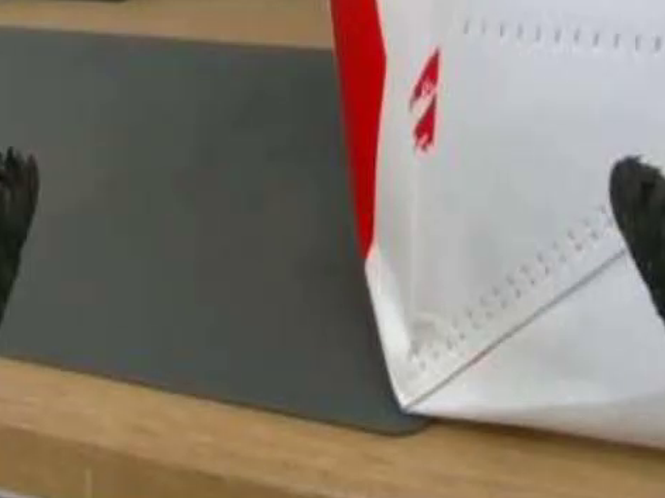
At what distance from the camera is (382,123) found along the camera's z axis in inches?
9.43

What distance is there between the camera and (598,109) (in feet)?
0.707

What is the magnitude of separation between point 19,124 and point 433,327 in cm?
33.6

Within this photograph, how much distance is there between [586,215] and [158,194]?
242 millimetres

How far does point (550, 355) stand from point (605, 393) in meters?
0.020

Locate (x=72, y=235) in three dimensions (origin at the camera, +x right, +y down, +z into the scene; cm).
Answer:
(-13.6, -0.5, 34.8)

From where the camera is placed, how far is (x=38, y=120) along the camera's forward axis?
46.1 centimetres

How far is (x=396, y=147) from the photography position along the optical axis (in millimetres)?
238

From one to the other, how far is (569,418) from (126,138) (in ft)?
1.014

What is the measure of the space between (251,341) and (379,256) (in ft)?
0.228

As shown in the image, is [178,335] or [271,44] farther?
[271,44]

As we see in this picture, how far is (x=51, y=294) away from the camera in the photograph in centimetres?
30.8

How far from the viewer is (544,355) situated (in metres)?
0.243

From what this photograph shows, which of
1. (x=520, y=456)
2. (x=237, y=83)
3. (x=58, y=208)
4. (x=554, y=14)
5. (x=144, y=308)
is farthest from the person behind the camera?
(x=237, y=83)

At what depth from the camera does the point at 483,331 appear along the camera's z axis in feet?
0.806

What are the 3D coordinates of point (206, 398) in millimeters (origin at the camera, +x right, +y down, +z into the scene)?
(-50, 44, 269)

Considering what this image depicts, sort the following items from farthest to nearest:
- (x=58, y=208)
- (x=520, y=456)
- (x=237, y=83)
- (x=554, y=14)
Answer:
1. (x=237, y=83)
2. (x=58, y=208)
3. (x=520, y=456)
4. (x=554, y=14)

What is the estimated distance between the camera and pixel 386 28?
0.228m

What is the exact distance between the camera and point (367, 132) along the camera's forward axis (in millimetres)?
247

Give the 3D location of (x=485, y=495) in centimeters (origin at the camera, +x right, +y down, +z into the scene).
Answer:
(5.2, 6.3, 24.7)

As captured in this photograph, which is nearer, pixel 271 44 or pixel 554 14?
pixel 554 14

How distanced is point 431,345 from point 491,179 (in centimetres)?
5.1

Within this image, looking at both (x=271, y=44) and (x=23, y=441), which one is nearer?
(x=23, y=441)
